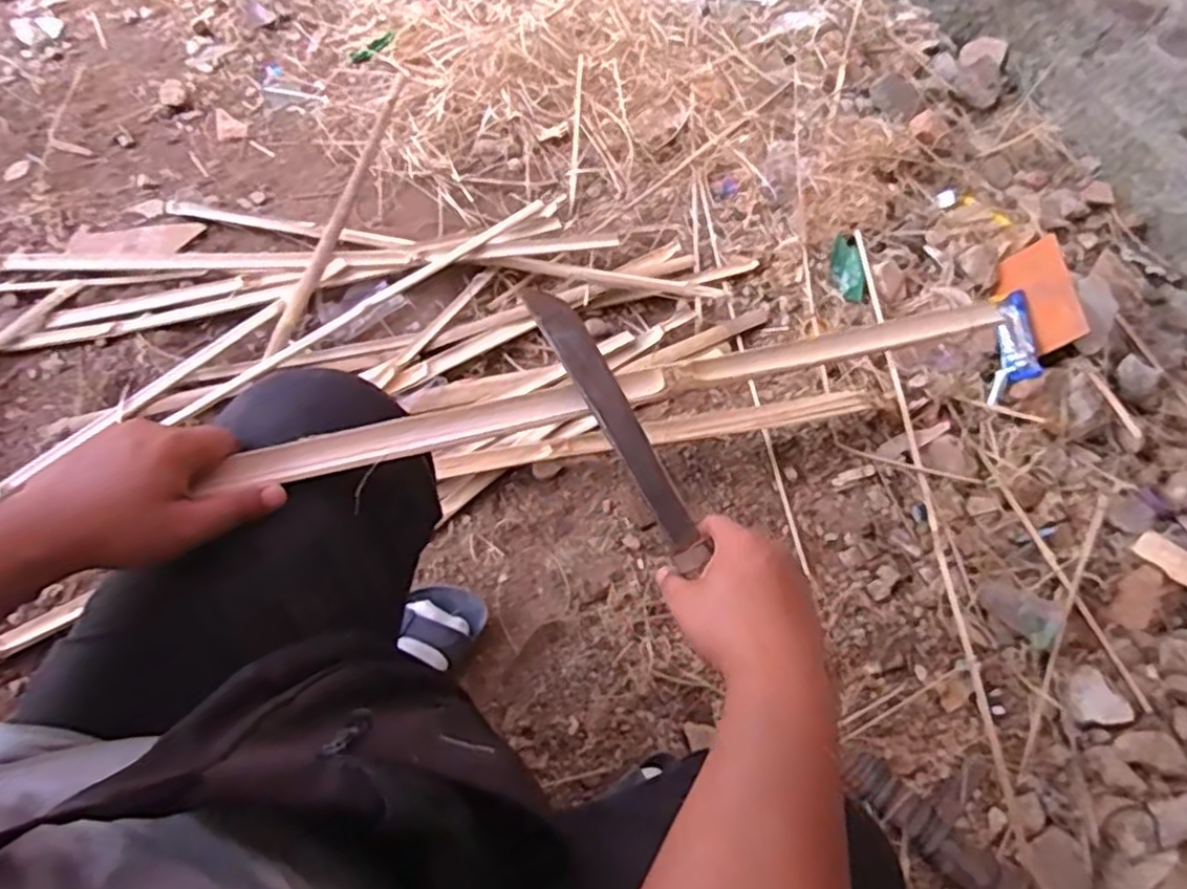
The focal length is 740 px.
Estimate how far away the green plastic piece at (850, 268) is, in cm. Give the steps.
Edges: (839, 234), (853, 302)
Actual size ≈ 10.9 cm
Size in the image = √((853 − 839)² + (302 − 234)²) = 69 px
Depth = focal length × actual size / size in the image = 740 × 10.9 / 69 = 116.9 cm
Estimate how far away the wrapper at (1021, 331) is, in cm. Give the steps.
Edges: (1007, 295), (1026, 379)
Actual size ≈ 12.9 cm
Size in the image = √((1026 − 1007)² + (379 − 295)²) = 86 px
Depth = focal length × actual size / size in the image = 740 × 12.9 / 86 = 111.0 cm
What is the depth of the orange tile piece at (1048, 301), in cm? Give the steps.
Edges: (1019, 250), (1060, 348)
Actual size ≈ 16.0 cm
Size in the image = √((1060 − 1019)² + (348 − 250)²) = 106 px
Depth = focal length × actual size / size in the image = 740 × 16.0 / 106 = 111.7 cm
